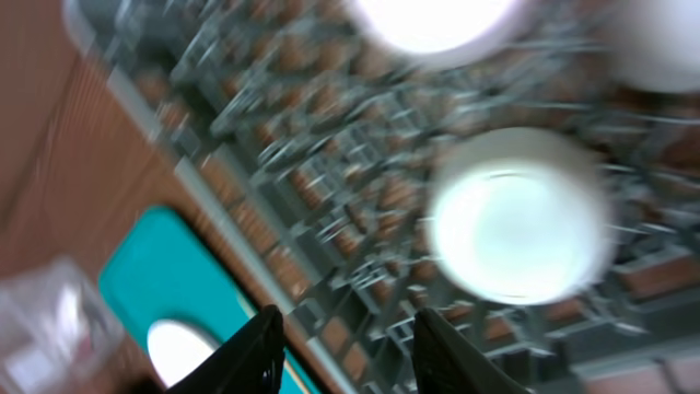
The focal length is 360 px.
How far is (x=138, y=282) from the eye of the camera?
0.58m

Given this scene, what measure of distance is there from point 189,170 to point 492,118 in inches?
9.80

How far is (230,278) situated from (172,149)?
0.730 ft

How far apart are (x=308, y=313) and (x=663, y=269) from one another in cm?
27.5

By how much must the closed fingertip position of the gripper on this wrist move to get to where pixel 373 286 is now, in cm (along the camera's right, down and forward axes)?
(2.8, 6.1, 28.0)

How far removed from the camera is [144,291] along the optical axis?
1.902 feet

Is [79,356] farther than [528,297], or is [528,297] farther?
[79,356]

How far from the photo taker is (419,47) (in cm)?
20.3

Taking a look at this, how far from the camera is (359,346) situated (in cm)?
33.7

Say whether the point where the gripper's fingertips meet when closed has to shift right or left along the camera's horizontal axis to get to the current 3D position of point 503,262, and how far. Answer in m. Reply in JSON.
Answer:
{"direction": "right", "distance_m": 0.096}

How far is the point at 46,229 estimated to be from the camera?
656 mm

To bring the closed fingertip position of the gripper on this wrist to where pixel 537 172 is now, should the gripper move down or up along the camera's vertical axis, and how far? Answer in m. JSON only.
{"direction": "up", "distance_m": 0.048}

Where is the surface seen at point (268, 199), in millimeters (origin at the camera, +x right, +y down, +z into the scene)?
(-77, 4, 348)

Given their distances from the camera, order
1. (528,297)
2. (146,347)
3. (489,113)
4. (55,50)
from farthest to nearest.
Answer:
(146,347), (55,50), (489,113), (528,297)

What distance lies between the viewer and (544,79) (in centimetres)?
24.5

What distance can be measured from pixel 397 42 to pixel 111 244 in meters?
0.59

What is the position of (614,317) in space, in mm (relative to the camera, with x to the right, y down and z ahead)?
(201, 92, 264)

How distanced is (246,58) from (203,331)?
417mm

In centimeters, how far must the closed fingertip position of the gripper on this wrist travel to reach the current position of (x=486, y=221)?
14.7

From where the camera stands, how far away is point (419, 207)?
0.33 metres

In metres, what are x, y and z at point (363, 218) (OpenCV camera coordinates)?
(0.017, 0.023, 0.355)

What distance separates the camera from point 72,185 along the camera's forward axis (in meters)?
0.57

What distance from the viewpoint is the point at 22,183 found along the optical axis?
2.085ft

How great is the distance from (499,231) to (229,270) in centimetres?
37.0

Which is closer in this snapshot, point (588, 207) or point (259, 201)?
point (588, 207)

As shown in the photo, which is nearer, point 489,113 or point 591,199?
point 591,199

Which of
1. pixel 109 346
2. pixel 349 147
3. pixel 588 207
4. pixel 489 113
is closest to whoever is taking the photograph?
pixel 588 207
